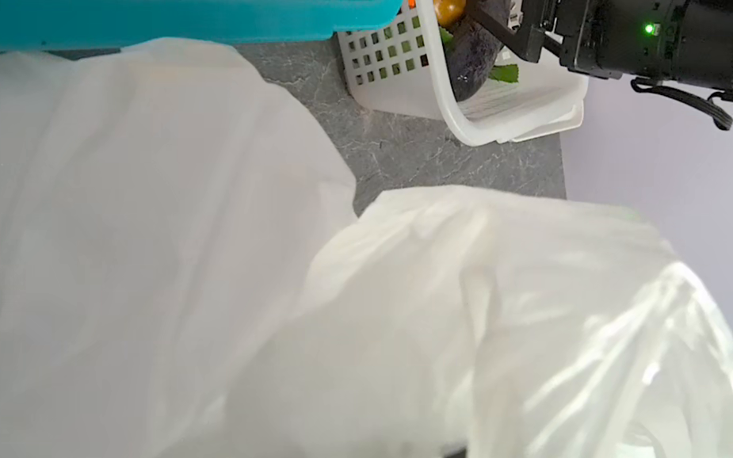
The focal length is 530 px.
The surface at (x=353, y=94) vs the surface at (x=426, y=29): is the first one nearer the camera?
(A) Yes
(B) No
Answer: B
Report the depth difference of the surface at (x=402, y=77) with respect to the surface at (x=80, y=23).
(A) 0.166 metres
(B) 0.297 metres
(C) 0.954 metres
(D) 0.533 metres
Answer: A
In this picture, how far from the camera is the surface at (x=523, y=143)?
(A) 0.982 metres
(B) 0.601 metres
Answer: B
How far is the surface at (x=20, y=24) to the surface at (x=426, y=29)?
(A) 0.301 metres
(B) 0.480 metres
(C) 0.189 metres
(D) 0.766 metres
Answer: C
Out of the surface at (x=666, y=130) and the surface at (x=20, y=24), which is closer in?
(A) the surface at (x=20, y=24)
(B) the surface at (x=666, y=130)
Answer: A
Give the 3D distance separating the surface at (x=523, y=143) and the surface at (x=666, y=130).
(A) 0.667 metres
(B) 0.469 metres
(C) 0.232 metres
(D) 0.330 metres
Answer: C
